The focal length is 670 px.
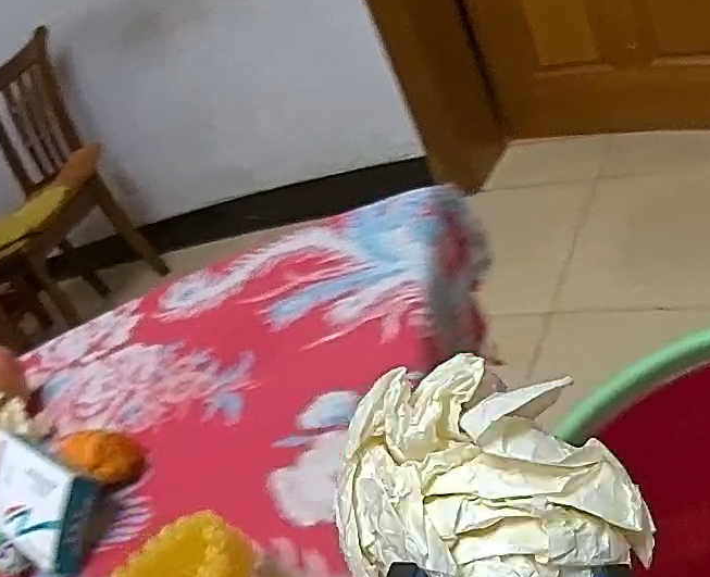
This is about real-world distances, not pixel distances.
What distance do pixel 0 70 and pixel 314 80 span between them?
1092 millimetres

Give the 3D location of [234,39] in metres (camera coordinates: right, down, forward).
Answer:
(-0.338, -0.652, 1.668)

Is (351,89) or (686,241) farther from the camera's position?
(351,89)

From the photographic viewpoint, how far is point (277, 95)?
1.730 m

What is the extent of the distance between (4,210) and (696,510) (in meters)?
2.697

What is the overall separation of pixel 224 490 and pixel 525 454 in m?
0.199

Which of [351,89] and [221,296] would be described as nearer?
[221,296]

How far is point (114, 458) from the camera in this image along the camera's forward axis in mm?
319

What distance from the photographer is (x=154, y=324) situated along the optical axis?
0.468m

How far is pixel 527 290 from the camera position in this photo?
49.47 inches

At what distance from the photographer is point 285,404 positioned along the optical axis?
12.42 inches

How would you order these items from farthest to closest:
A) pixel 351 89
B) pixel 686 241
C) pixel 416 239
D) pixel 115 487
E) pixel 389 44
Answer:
pixel 351 89
pixel 389 44
pixel 686 241
pixel 416 239
pixel 115 487

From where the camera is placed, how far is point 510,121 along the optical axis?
1.778 meters

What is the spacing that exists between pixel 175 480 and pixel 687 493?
0.817 feet

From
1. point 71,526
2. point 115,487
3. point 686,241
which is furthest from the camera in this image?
point 686,241

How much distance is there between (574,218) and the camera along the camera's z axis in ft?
4.541

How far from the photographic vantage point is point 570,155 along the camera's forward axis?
1.622m

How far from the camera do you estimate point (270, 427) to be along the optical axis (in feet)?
1.003

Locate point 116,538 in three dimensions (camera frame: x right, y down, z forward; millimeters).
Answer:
(-120, 113, 296)

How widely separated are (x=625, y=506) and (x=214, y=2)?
1.752 meters

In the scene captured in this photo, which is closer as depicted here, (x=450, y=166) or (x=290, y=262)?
(x=290, y=262)

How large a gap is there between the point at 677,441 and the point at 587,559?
0.192 m

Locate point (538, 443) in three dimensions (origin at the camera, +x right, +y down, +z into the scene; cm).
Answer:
(3.4, 2.9, 11.9)
